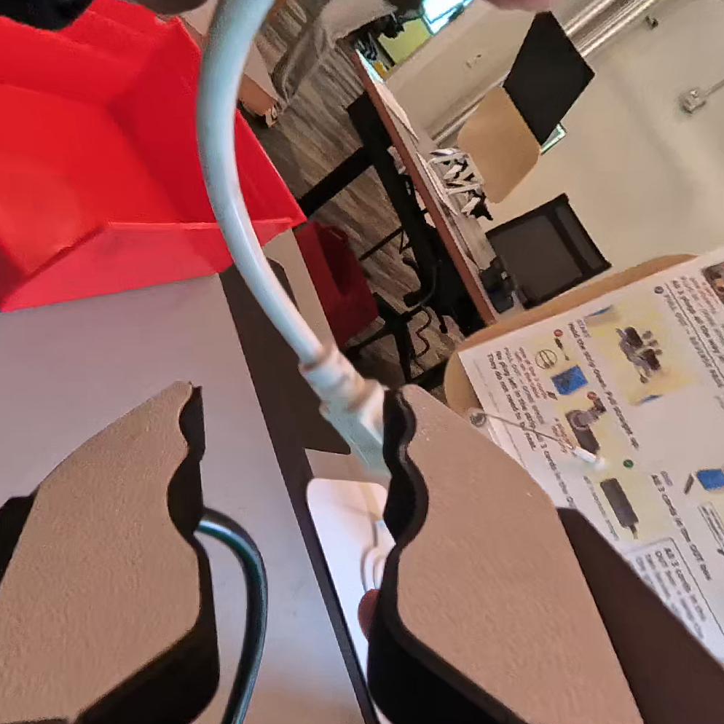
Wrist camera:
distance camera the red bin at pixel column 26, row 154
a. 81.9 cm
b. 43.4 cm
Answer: b
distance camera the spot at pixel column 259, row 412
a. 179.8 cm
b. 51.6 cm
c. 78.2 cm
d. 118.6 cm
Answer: b
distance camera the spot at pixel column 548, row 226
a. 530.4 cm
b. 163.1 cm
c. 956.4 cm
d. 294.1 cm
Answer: d
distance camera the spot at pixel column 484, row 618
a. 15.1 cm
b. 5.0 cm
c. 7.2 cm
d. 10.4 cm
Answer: c
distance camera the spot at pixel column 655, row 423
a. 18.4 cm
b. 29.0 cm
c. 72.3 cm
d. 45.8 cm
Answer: d
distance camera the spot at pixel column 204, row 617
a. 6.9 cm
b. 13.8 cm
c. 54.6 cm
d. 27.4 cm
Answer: a
